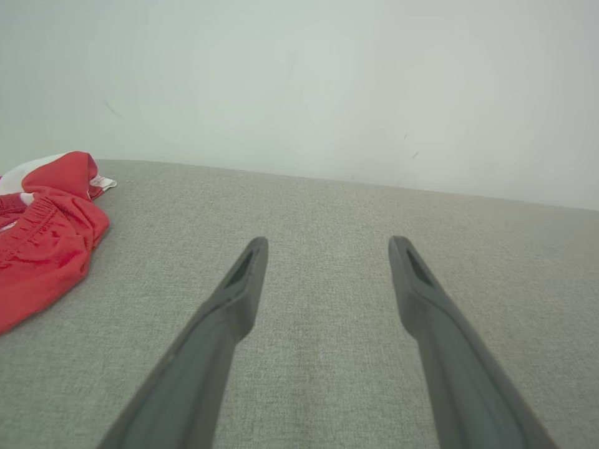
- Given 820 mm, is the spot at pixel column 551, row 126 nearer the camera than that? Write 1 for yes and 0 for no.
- 1
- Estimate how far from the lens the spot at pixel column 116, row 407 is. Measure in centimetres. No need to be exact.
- The camera is separated from the spot at pixel column 116, row 407 by 18 cm.
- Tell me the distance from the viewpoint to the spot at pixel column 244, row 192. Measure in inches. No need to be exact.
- From the lens, the spot at pixel column 244, row 192 is about 15 in away.
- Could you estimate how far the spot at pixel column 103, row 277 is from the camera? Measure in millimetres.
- The estimated depth of the spot at pixel column 103, row 277 from the camera is 249 mm.
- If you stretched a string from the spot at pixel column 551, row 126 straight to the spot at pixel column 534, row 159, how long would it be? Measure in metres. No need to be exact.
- Measured in 3D, the distance from the spot at pixel column 551, row 126 to the spot at pixel column 534, row 159 is 0.07 m.
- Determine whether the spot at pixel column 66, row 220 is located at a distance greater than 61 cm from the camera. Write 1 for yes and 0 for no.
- 0
